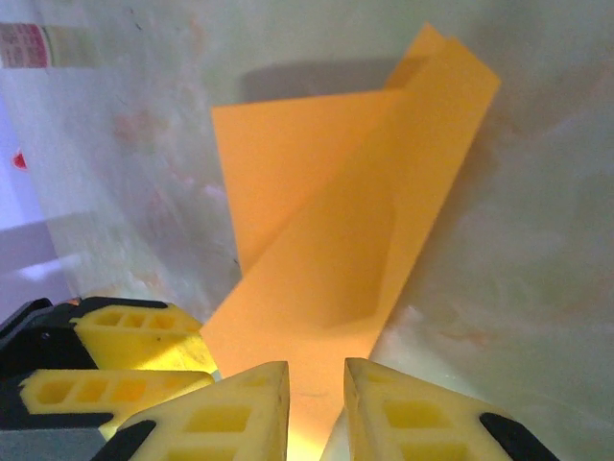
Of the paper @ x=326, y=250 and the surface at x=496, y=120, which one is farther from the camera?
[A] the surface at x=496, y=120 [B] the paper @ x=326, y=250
B

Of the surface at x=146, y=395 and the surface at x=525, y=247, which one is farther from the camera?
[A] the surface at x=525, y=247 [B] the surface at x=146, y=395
B

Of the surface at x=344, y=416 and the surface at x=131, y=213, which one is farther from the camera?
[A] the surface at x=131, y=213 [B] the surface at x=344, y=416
A

